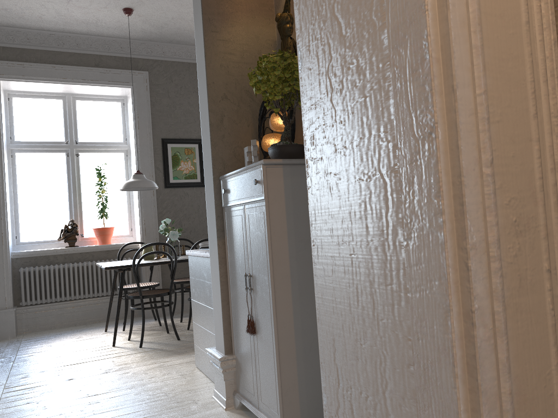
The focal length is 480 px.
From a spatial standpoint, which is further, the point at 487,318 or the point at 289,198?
the point at 289,198

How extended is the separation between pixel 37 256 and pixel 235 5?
4.07m

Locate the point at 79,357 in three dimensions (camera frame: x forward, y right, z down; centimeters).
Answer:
(405, -185, 125)

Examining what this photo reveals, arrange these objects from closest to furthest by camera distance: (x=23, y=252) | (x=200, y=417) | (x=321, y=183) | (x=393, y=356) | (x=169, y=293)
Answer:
(x=393, y=356)
(x=321, y=183)
(x=200, y=417)
(x=169, y=293)
(x=23, y=252)

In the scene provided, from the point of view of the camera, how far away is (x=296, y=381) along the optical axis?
2.17 m

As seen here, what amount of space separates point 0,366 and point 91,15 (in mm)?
3474

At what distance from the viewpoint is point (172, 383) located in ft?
10.4

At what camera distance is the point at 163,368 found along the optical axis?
3.54 metres

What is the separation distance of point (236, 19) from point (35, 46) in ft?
12.1

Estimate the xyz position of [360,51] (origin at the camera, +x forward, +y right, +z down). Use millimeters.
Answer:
(762, 96, -249)

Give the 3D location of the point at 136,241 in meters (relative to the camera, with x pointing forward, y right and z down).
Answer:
(5.60, -1.89, 0.38)

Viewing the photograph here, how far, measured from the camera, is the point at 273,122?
8.27ft

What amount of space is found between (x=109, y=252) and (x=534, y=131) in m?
5.80

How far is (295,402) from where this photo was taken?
2.16 m

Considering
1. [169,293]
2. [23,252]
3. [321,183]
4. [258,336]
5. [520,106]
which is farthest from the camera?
[23,252]

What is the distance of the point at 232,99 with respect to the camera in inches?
110

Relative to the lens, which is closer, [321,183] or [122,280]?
[321,183]

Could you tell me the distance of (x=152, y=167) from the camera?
5.85m

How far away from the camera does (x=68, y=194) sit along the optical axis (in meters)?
5.81

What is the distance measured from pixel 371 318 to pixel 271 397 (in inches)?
64.7

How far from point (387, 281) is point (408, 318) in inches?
2.6

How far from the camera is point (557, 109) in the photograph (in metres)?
0.68

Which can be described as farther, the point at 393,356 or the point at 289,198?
the point at 289,198
